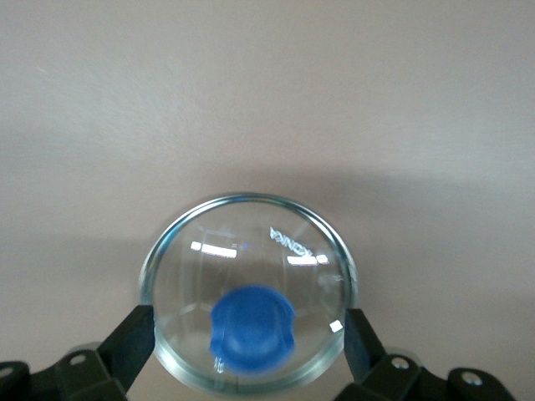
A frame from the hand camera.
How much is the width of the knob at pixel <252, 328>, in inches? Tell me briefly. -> The estimated width of the knob at pixel <252, 328> is 2.1in.
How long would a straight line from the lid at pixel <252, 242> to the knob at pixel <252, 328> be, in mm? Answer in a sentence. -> Taking depth into account, the lid at pixel <252, 242> and the knob at pixel <252, 328> are 71mm apart.
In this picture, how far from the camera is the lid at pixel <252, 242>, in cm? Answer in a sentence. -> The camera sees the lid at pixel <252, 242> at a depth of 25.8cm.
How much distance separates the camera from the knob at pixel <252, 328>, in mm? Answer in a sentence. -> Along the camera's viewing axis, the knob at pixel <252, 328> is 207mm out.
